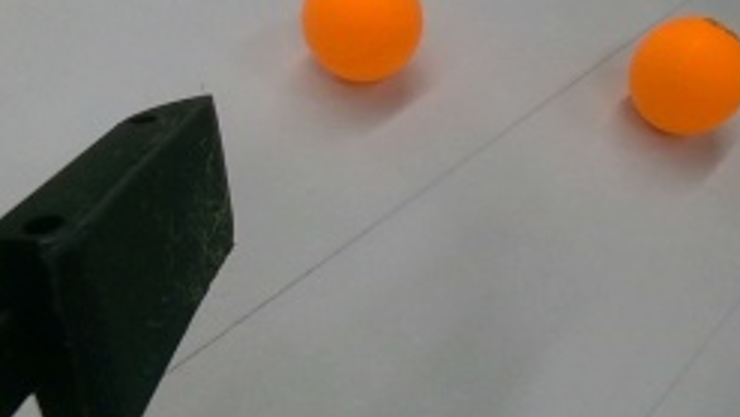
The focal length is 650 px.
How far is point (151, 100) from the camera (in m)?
0.210
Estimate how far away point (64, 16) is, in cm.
22.6
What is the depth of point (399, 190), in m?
0.204
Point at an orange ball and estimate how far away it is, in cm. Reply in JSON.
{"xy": [361, 7], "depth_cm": 20.1}
